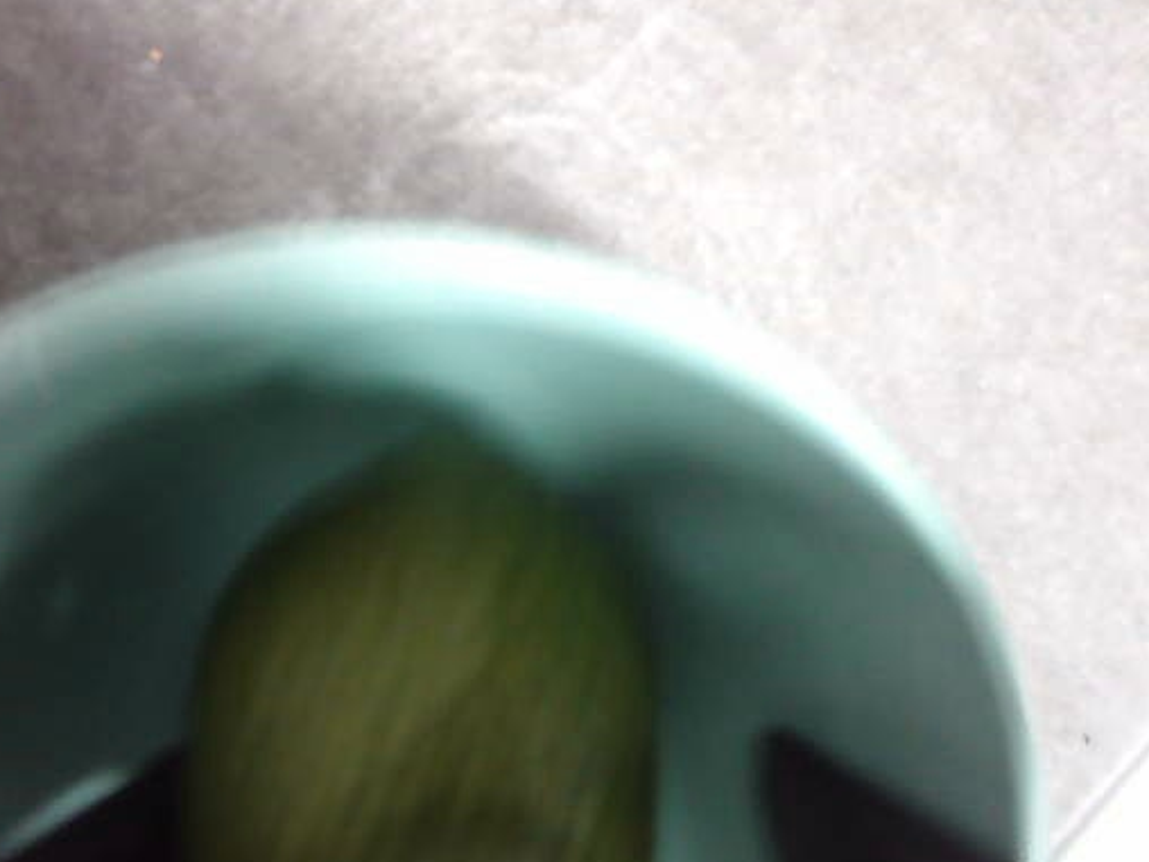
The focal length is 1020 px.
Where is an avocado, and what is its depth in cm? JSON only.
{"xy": [428, 765], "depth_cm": 9.0}
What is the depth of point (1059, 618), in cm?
16.9
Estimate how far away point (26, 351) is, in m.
0.124
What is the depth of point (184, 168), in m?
0.131
